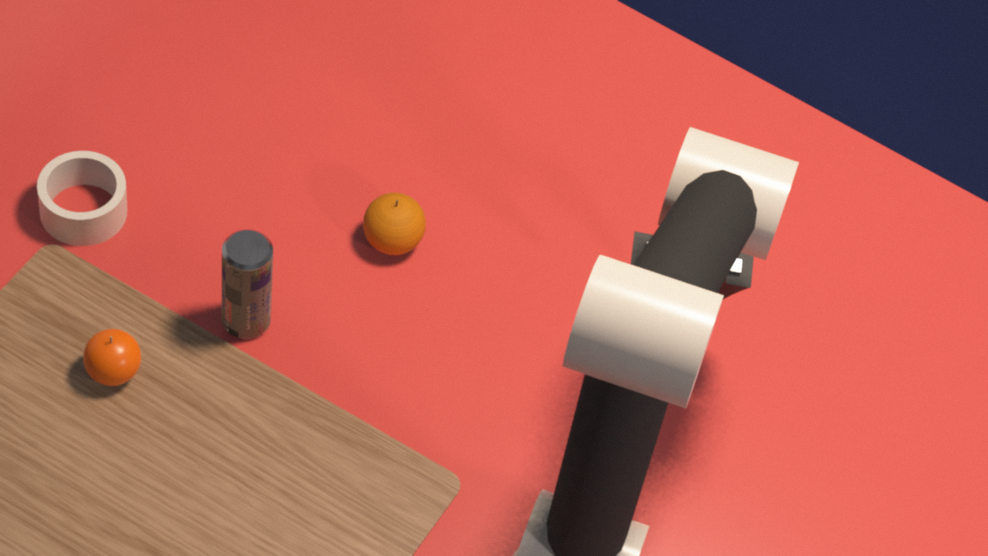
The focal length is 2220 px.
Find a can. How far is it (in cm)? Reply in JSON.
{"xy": [246, 283], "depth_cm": 230.1}
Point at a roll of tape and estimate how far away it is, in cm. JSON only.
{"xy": [79, 174], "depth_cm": 247.2}
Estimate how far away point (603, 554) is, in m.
2.097
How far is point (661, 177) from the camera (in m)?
2.579
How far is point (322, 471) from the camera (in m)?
2.299
